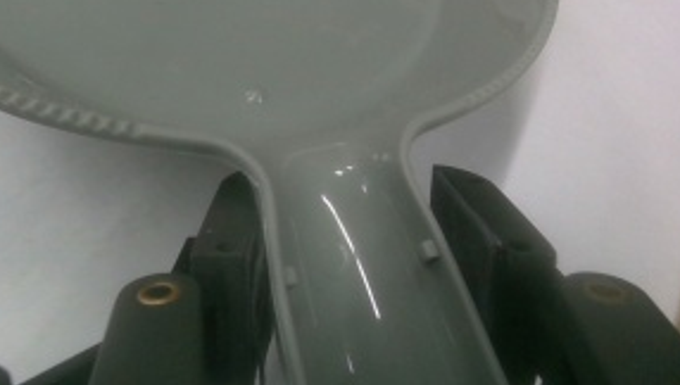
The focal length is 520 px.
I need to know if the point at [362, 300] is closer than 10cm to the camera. yes
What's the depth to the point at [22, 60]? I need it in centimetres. 11.1cm
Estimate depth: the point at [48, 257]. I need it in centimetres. 13.0cm
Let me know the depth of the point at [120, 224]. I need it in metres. 0.136m
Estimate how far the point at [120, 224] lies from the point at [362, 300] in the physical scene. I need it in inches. 3.3in
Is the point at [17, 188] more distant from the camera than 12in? no
